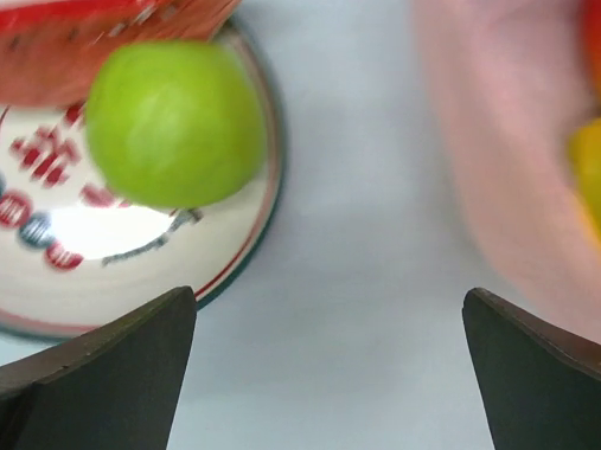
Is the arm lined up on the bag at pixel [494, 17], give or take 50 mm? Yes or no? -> no
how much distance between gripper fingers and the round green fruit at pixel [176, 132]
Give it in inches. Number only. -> 3.8
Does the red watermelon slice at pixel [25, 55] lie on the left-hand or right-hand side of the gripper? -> left
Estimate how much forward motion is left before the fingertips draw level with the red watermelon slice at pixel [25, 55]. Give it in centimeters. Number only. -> 10.1
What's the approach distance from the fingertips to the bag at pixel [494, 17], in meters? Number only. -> 0.227
